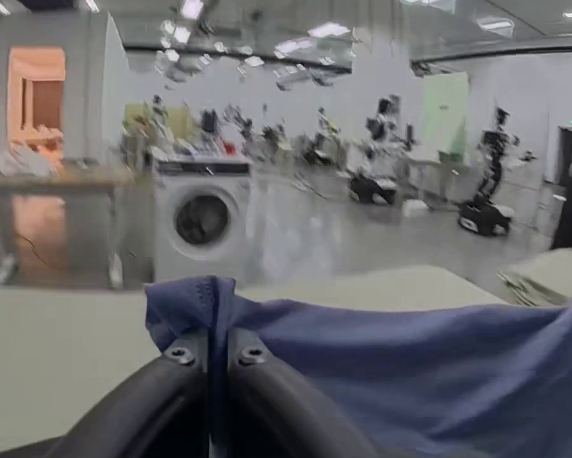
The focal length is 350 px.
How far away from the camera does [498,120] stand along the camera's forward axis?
401.3 centimetres

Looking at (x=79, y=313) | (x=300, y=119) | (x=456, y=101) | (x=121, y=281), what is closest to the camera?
(x=79, y=313)

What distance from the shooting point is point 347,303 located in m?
1.115

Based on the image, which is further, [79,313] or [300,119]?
[300,119]

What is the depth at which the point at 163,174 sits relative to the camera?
195.1 centimetres

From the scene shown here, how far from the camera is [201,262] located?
7.145 ft

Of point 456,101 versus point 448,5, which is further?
point 448,5

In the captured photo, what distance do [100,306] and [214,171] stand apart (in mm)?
1290

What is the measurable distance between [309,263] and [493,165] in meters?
2.919

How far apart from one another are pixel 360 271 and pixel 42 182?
2.443 m

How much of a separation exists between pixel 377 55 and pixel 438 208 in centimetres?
368.3

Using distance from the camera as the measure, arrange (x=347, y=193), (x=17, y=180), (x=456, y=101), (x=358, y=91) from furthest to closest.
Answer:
(x=358, y=91)
(x=347, y=193)
(x=456, y=101)
(x=17, y=180)

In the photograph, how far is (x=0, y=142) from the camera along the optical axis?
509.3cm

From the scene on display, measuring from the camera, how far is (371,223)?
14.438 feet

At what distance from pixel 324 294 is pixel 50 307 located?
83.7cm

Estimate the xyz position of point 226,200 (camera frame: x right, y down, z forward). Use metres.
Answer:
(-0.359, -0.171, 2.139)

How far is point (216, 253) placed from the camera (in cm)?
222.6

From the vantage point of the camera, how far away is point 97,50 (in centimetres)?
541.4

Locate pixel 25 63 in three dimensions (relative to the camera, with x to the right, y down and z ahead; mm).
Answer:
(-5044, -3169, 5128)

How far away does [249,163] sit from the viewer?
2.153 metres

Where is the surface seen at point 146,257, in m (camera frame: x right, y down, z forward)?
(-1.123, 0.252, 2.739)

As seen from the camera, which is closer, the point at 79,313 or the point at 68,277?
the point at 79,313

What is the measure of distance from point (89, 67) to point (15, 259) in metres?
4.852
